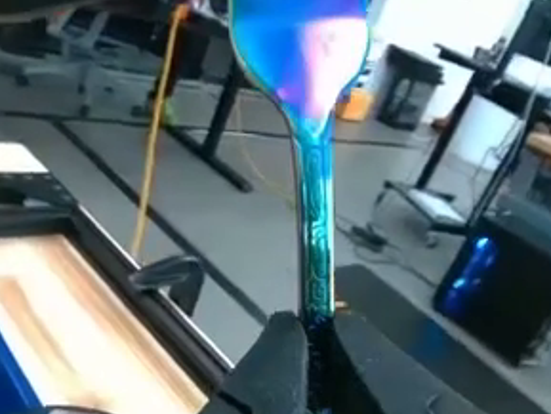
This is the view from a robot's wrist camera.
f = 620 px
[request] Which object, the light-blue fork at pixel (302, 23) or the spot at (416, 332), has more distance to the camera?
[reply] spot at (416, 332)
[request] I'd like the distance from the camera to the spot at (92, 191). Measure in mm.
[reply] 2532
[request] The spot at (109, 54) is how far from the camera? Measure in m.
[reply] 3.488
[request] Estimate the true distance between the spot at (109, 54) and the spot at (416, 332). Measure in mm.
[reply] 2260
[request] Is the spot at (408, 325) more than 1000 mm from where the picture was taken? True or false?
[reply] True
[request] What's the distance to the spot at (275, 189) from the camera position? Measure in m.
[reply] 3.390
